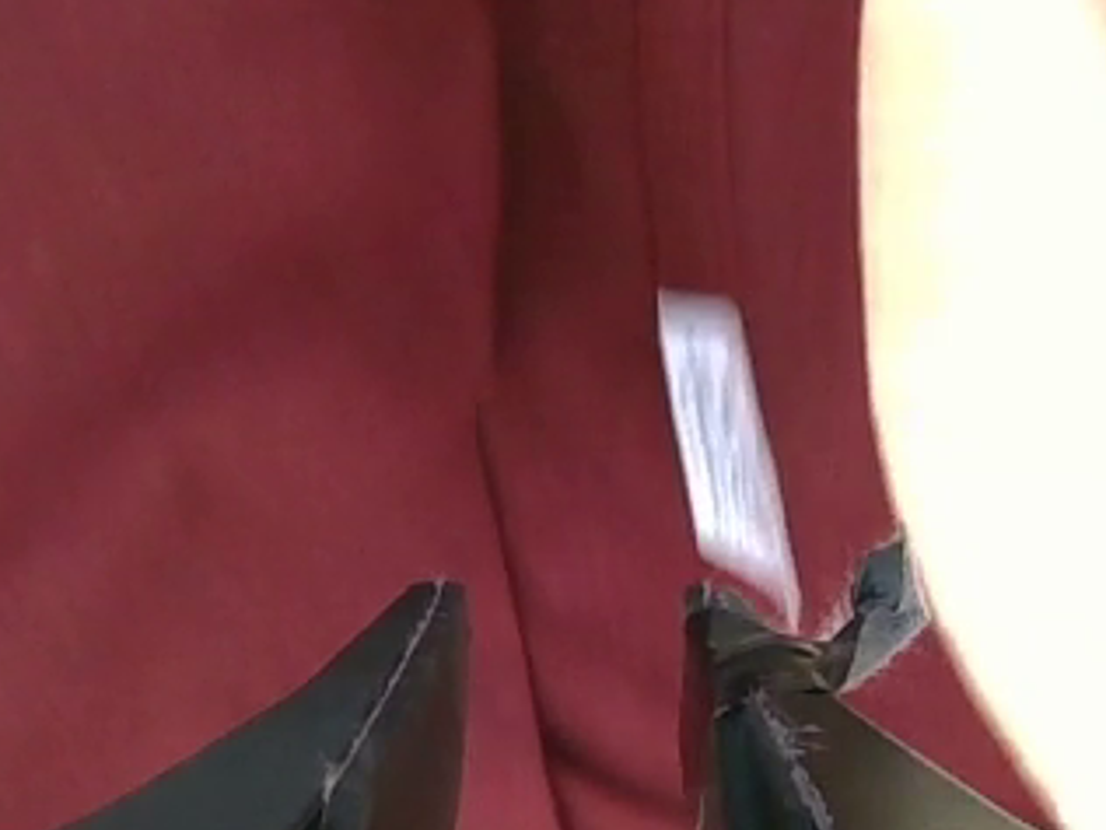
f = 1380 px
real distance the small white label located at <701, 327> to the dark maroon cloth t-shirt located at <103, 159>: 77 mm
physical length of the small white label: 40 mm
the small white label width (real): 11 mm
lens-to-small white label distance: 173 mm
